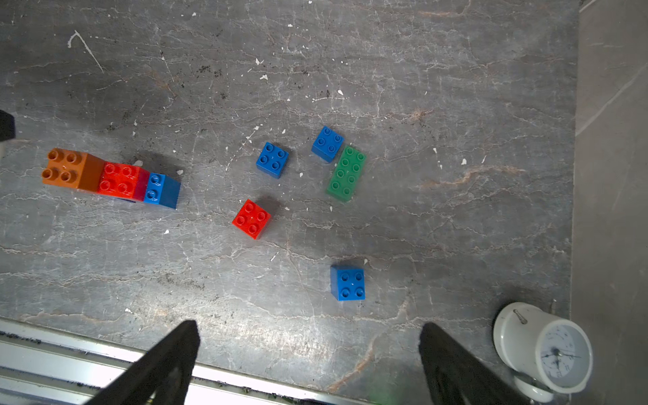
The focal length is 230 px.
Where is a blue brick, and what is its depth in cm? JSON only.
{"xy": [272, 160], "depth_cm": 28.8}
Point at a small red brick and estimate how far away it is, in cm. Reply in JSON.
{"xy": [251, 218], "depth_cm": 25.7}
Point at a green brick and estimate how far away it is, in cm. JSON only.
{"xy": [347, 173], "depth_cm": 29.6}
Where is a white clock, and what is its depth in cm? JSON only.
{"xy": [547, 353], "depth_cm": 26.2}
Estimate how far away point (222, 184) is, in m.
0.296
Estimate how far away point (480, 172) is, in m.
0.340
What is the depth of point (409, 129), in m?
0.338
